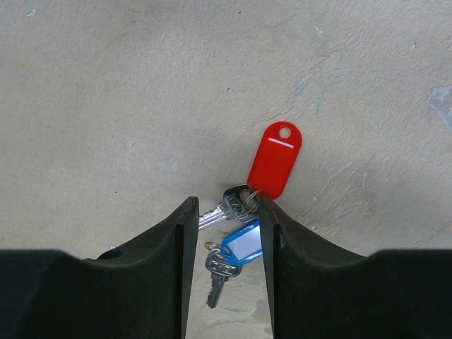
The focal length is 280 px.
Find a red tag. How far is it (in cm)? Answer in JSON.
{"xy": [280, 146], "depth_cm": 15.6}
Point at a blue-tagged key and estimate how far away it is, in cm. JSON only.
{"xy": [242, 244], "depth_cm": 17.7}
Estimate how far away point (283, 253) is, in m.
0.081
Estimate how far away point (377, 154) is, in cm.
15.3
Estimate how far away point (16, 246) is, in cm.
21.1
